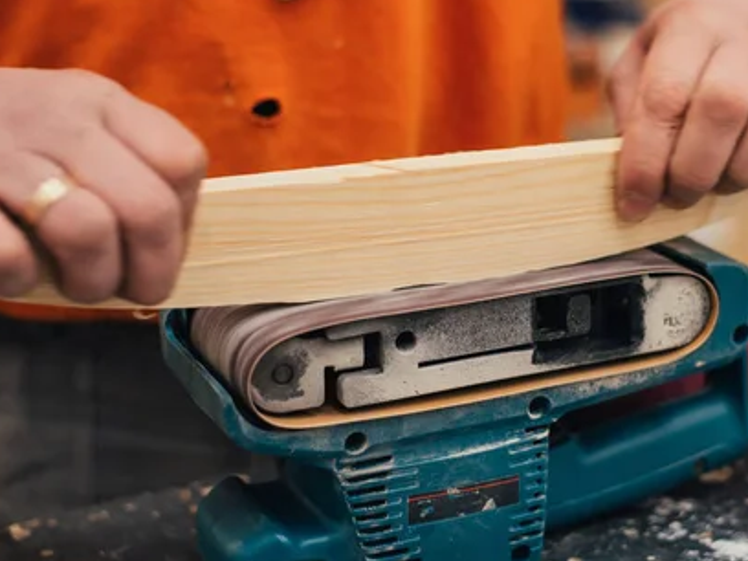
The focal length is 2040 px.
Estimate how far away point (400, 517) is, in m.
1.04
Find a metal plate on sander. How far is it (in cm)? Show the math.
Position in the image: (451, 334)
Endpoints: (209, 363), (712, 297)
Apparent size = sqrt((712 - 209)**2 + (363 - 297)**2) = 507 px
Physical size ~ 25.5 cm
Distance = focal length * physical size / apparent size = 2040 * 25.5 / 507 = 102.6 cm
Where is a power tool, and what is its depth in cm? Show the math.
Position in the image: (459, 418)
Endpoints: (206, 495), (745, 347)
Apparent size = sqrt((745 - 206)**2 + (495 - 347)**2) = 559 px
Physical size ~ 28.6 cm
Distance = focal length * physical size / apparent size = 2040 * 28.6 / 559 = 104.4 cm
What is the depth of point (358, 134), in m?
1.20
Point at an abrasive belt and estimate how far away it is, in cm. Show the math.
Position in the image: (286, 323)
Endpoints: (202, 356), (701, 275)
Apparent size = sqrt((701 - 202)**2 + (356 - 275)**2) = 506 px
Physical size ~ 24.9 cm
Distance = focal length * physical size / apparent size = 2040 * 24.9 / 506 = 100.4 cm
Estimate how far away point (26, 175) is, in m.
0.90
